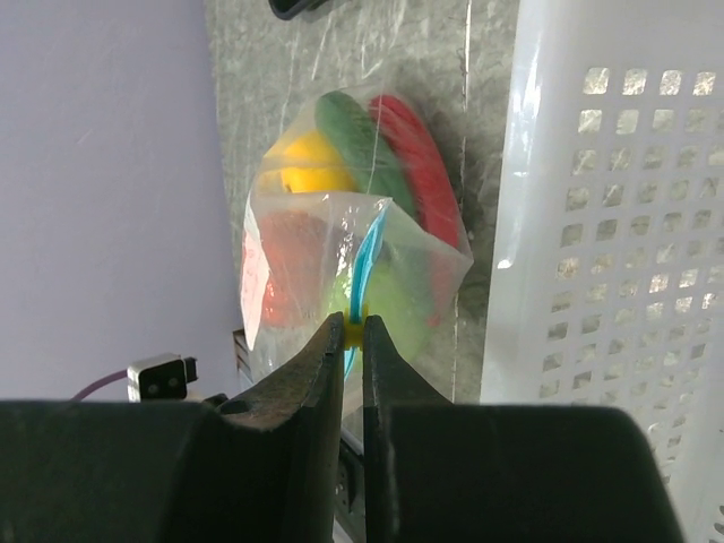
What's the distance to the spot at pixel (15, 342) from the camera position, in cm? 61.0 cm.
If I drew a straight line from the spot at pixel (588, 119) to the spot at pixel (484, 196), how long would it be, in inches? 5.9 in.
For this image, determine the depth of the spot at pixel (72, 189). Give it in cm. 60.6 cm.
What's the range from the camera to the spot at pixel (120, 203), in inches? 25.3 in.
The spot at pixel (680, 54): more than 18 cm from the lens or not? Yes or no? No.
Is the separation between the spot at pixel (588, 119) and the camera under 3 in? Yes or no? No.
